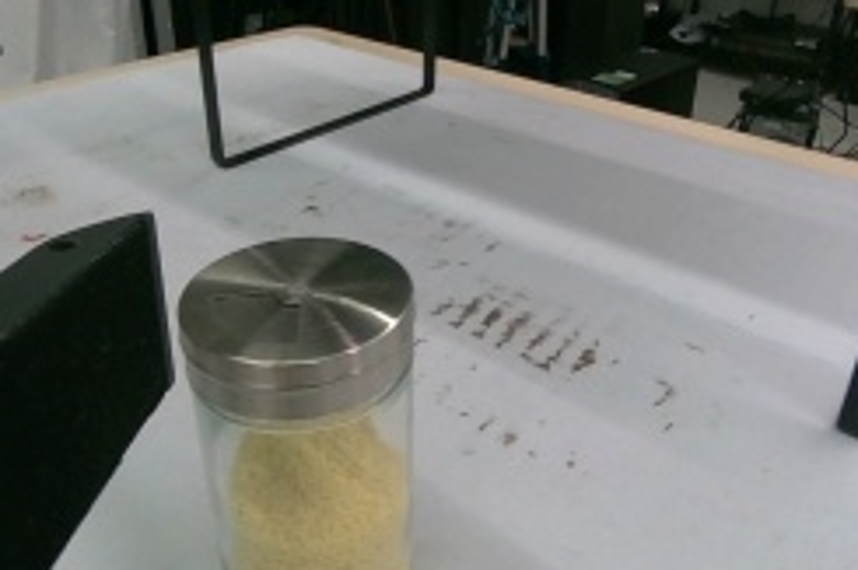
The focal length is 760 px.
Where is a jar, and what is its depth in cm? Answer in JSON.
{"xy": [299, 421], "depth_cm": 14.6}
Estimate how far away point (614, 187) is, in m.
0.452
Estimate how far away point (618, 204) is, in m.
0.429
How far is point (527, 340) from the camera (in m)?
0.312
